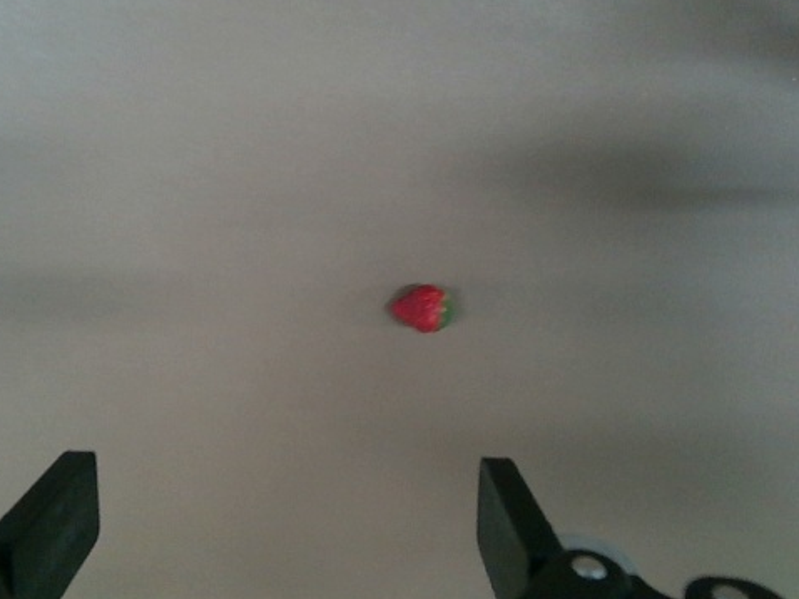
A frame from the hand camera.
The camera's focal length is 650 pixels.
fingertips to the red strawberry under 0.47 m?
yes
